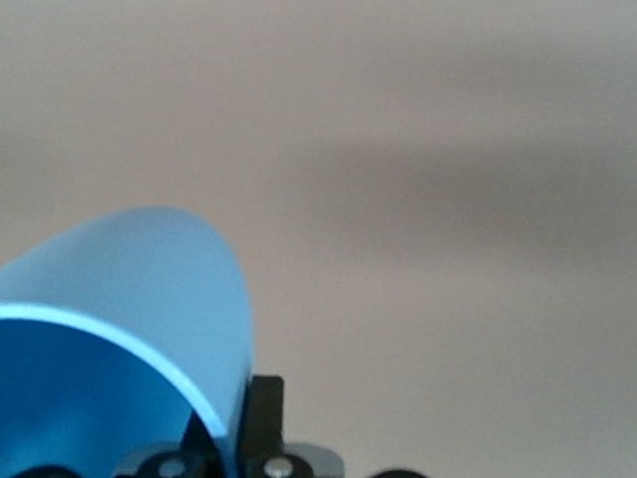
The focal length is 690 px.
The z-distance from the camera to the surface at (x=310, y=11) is 44 centimeters.
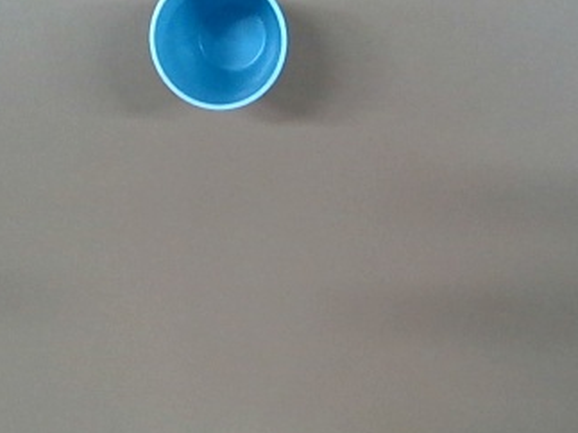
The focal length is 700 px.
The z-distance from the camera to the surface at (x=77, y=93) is 51 centimeters.
